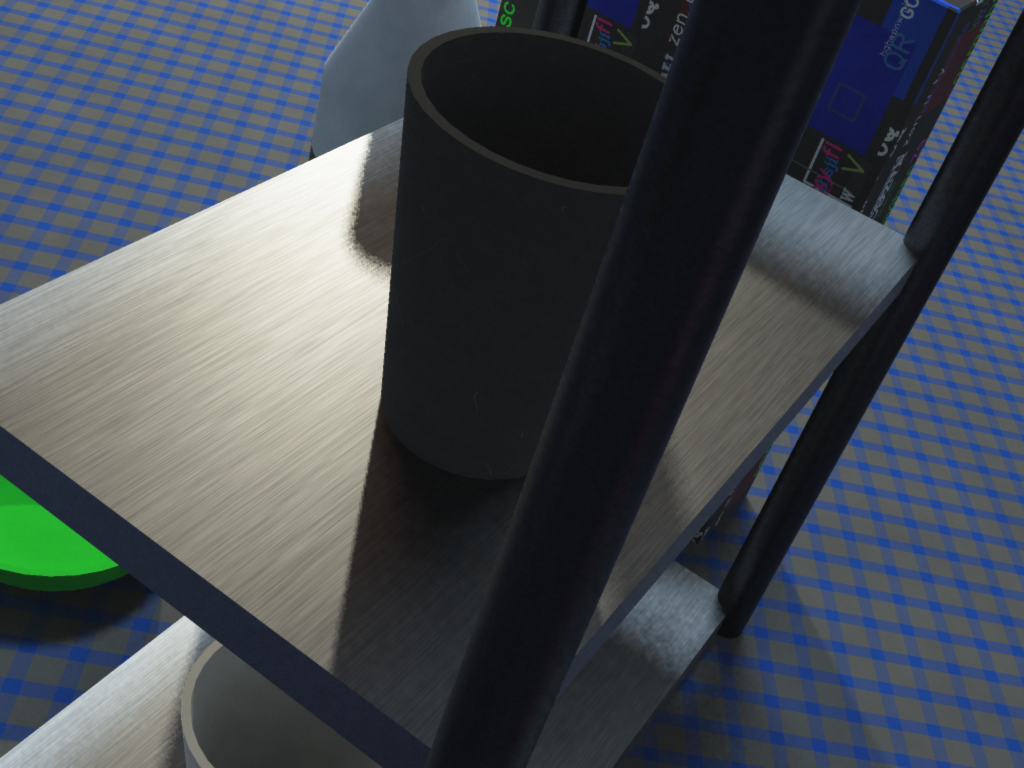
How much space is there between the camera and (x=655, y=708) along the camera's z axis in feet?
1.800

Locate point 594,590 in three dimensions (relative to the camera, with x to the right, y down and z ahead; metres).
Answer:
(0.014, 0.034, 0.213)

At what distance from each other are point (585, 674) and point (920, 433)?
0.326 m

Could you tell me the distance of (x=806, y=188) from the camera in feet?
1.625

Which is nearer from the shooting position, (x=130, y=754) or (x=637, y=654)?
(x=130, y=754)

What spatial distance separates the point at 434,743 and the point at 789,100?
15.2 cm

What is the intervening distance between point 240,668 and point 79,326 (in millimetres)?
152

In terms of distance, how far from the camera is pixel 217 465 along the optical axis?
0.309 m

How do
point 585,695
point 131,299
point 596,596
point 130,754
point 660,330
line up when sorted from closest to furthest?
point 660,330, point 596,596, point 131,299, point 130,754, point 585,695

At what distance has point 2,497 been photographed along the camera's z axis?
565mm

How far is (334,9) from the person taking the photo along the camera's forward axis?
102.5 centimetres

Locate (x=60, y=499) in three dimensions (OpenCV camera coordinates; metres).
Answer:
(-0.106, 0.027, 0.301)

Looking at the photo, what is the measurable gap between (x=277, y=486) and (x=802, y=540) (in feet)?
1.408

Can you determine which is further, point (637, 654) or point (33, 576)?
point (637, 654)

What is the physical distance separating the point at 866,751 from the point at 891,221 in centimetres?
51.2

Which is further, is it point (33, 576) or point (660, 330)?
point (33, 576)

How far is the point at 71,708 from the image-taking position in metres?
0.481

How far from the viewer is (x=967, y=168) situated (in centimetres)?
45.1

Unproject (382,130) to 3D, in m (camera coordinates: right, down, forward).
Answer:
(-0.045, -0.089, 0.450)

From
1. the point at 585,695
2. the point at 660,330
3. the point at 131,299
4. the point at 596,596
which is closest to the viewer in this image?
the point at 660,330

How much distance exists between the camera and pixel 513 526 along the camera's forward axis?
212 mm

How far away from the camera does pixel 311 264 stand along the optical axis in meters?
0.380

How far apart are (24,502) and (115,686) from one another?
11.5cm
